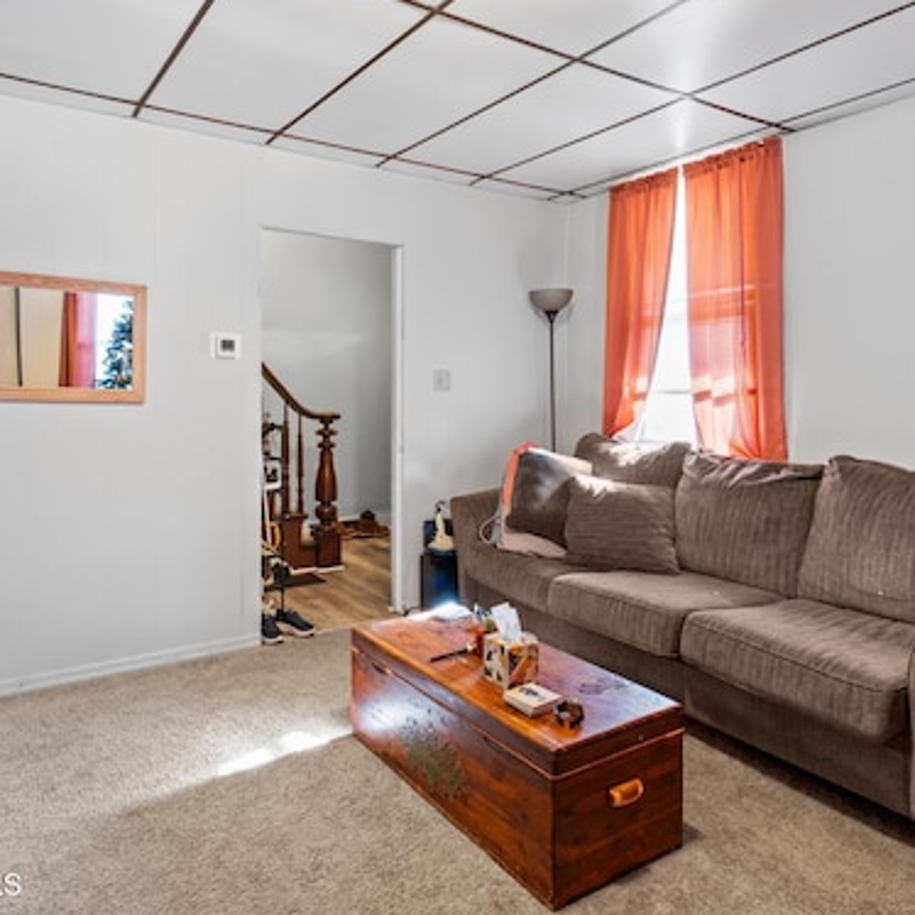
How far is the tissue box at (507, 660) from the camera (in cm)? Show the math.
Edges: (482, 660), (539, 660)
True size ≈ 15.7 cm
Apparent size = 539 − 482 = 57 px
Focal length ≈ 720 px
Distance from the camera = focal length × true size / apparent size = 720 × 15.7 / 57 = 198.3 cm
